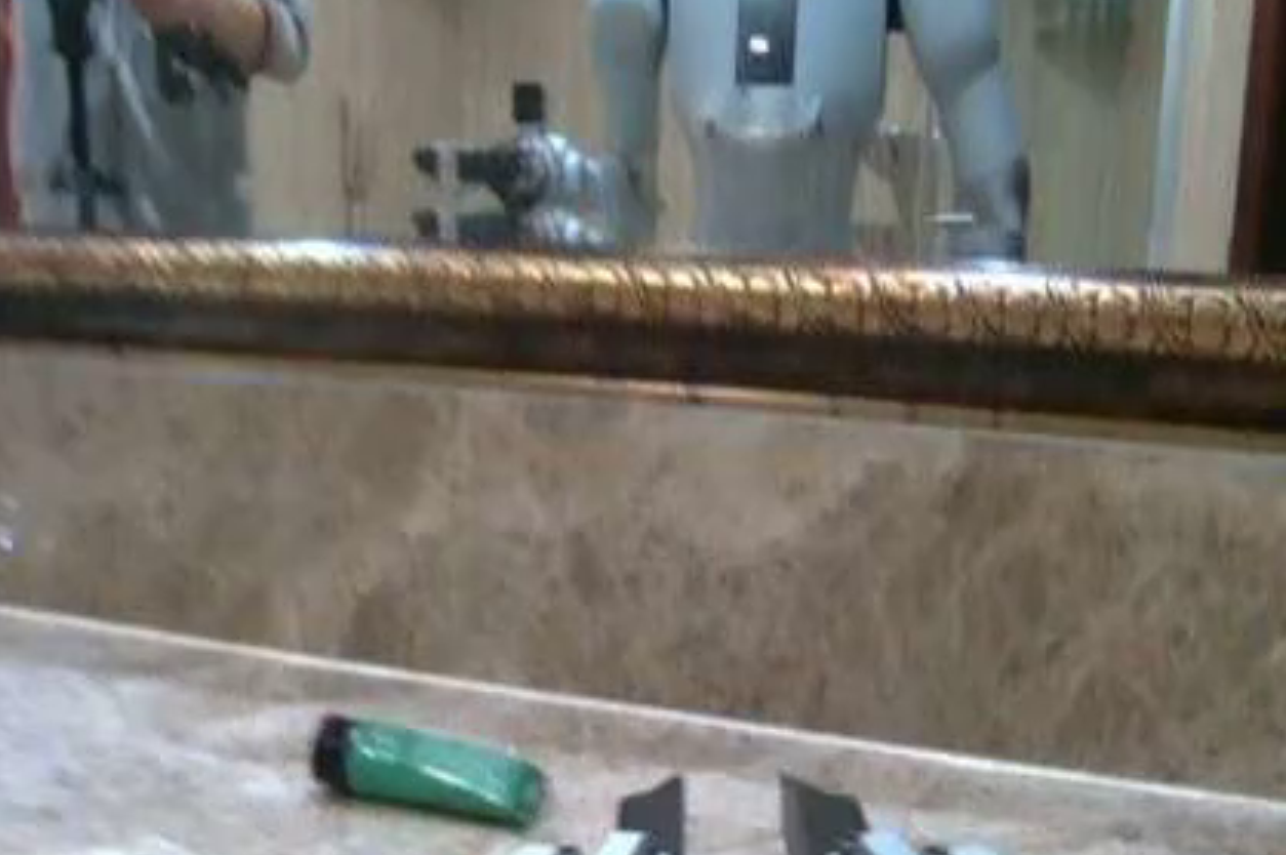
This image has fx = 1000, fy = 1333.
From where the picture was taken, the green packet near x=426, y=773 is about 43 centimetres away.
Based on the photo, the length of the green packet near x=426, y=773 is estimated at 10 centimetres.
